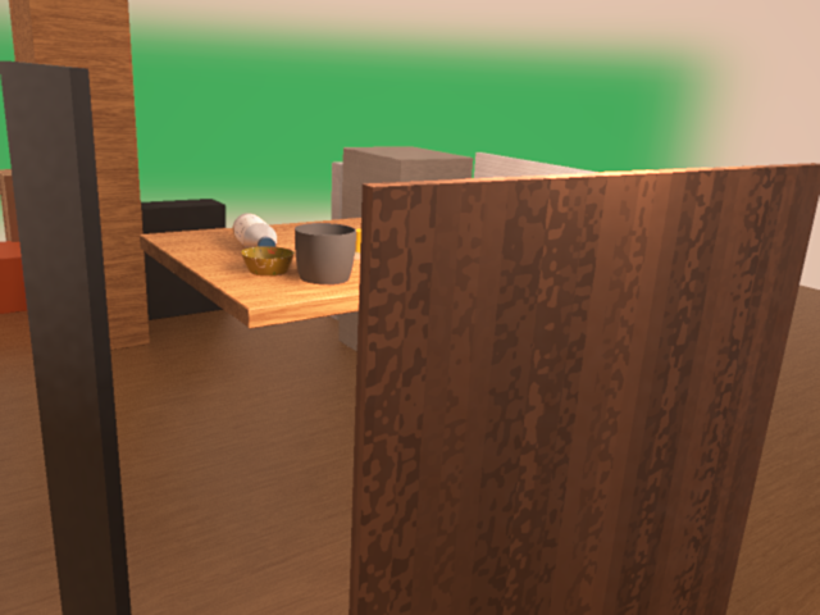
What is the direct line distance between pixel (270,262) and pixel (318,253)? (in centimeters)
9

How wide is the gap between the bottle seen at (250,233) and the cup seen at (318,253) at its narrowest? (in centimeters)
9

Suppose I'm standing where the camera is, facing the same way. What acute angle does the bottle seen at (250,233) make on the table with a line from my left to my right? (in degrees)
65

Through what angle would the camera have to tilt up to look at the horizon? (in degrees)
18

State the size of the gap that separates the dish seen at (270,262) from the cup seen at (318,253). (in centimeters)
1

